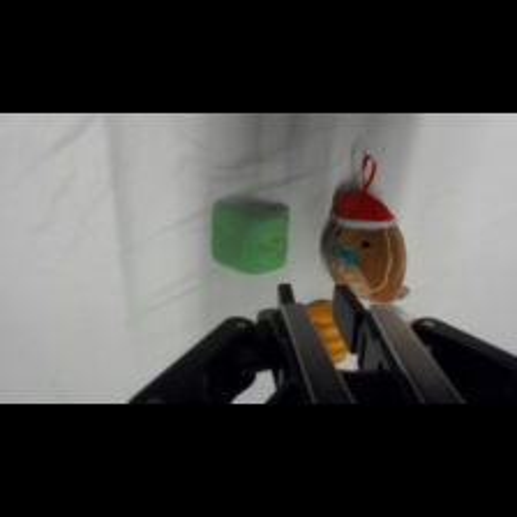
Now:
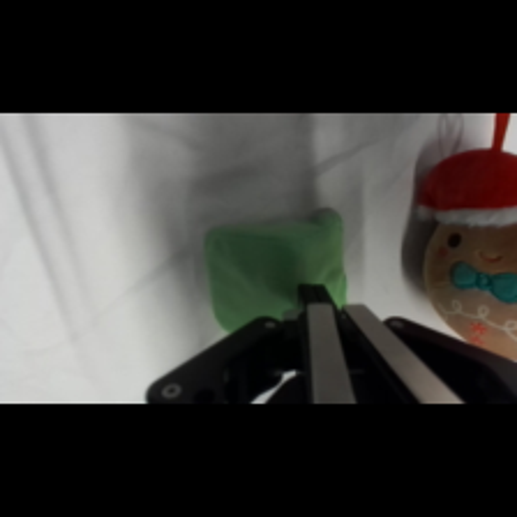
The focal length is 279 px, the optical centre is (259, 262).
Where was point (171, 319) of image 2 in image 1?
[185, 250]
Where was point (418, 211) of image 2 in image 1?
[332, 215]
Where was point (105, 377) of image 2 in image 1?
[140, 276]
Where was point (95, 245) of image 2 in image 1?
[153, 200]
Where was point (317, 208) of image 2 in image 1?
[277, 202]
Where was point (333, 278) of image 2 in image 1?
[276, 243]
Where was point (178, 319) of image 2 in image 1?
[189, 250]
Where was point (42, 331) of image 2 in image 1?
[112, 242]
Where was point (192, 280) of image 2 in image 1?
[201, 229]
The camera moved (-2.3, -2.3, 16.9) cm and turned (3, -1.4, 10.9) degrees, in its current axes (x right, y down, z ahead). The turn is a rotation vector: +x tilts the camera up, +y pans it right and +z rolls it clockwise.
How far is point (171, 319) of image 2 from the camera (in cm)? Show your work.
Match in image 1: (185, 250)
Lens distortion: small
Without the rotation = (185, 250) rotated by (-3, 1.4, -10.9) degrees = (193, 278)
Disparity in y = 278 - 319 = -41 px
Pixels from centre = 278 - 262 = 16 px
Depth = (focal length · move down - pixels from centre · move ahead) / disparity = (279 · (-2.3) - 16 · 16.9) / (-41) = (-641.7 - 270.4) / (-41) = -912.1 / (-41) = 22.2 cm
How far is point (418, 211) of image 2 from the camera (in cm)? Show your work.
Match in image 1: (332, 215)
Lens distortion: small
Without the rotation = (332, 215) rotated by (-3, 1.4, -10.9) degrees = (330, 216)
Disparity in x = 330 - 418 = -88 px
Pixels from centre = 330 - 259 = 71 px
Depth = (focal length · move right - pixels from centre · move ahead) / disparity = (279 · (-2.3) - 71 · 16.9) / (-88) = (-641.7 - 1199.9) / (-88) = -1841.6 / (-88) = 20.9 cm
